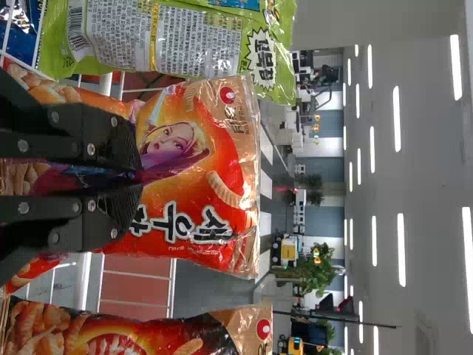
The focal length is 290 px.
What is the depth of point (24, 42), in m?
0.245
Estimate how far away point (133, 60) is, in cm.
24.5
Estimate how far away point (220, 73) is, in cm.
26.0
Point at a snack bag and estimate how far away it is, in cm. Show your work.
Pixel: (96, 37)
Edges: (43, 30), (290, 59)
Span in pixels = √((290 − 43)² + (59 − 30)²) = 249 px
True span ≈ 22.4 cm
Distance = focal length × true span / span in pixels = 290 × 22.4 / 249 = 26.1 cm
